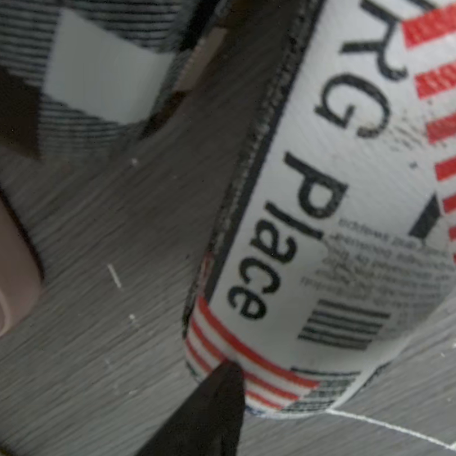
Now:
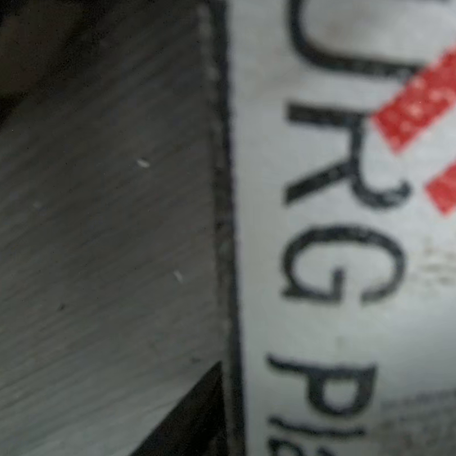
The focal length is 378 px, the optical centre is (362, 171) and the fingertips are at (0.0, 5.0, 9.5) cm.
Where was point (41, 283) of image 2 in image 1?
[174, 238]
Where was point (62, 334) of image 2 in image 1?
[185, 279]
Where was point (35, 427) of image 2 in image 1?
[160, 361]
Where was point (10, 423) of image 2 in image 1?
[143, 359]
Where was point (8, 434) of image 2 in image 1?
[140, 369]
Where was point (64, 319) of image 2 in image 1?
[189, 266]
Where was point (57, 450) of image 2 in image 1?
[177, 380]
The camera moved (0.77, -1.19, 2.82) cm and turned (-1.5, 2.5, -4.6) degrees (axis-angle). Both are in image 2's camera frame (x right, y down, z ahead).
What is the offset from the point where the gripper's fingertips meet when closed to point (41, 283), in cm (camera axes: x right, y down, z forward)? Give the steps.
In image 1: (174, 238)
Lens distortion: small
Without the rotation = (174, 238) rotated by (1.5, -2.5, 4.6) degrees = (149, 213)
Disparity in x = 149 - 41 = 108 px
Pixels from centre = 149 - 362 = -213 px
Depth = (focal length * move right - pixels from centre * move ahead) / disparity = (378 * 0.77 - (-213) * 2.82) / 108 = (291.06 - (-600.66)) / 108 = 891.72 / 108 = 8.3 cm
Right of the camera = (x - centre x) * depth / focal length = (41 - 362) * 8.3 / 378 = -7.0 cm
Down from the camera = (y - centre y) * depth / focal length = (283 - 171) * 8.3 / 378 = 2.5 cm
From the fingertips = (right, down, depth) - fingertips = (-7.0, 2.5, 8.3) - (0.0, 5.0, 9.5) = (-7.0, -2.5, -1.2) cm
Would closing now pinch that exact spot? no
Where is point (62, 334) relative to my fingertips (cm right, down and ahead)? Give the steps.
In image 1: (185, 279)
Lens distortion: small
Without the rotation = (185, 279) rotated by (1.5, -2.5, 4.6) degrees = (158, 255)
Disparity in x = 158 - 62 = 96 px
Pixels from centre = 158 - 362 = -204 px
Depth = (focal length * move right - pixels from centre * move ahead) / disparity = (378 * 0.77 - (-204) * 2.82) / 96 = (291.06 - (-575.28)) / 96 = 866.34 / 96 = 9.0 cm
Right of the camera ~ -7.2 cm
Down from the camera ~ 3.7 cm
From the fingertips = (right, down, depth) - fingertips = (-7.2, 3.7, 9.0) - (0.0, 5.0, 9.5) = (-7.2, -1.3, -0.5) cm
Would closing now pinch that exact spot? no
